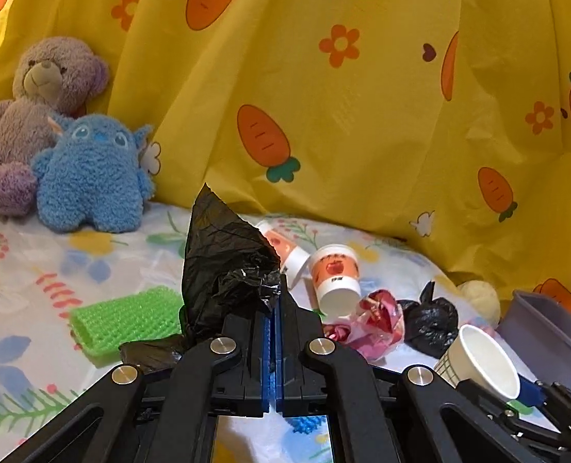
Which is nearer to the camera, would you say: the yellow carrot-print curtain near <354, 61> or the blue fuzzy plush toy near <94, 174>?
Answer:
The blue fuzzy plush toy.
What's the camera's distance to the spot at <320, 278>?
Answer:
39.5cm.
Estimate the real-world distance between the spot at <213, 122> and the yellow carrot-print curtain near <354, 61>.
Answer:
27.0cm.
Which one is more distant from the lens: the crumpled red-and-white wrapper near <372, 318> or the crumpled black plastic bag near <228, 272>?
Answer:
The crumpled red-and-white wrapper.
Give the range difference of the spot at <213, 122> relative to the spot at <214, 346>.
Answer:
35.6cm.
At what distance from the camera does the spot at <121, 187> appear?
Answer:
40.6cm.
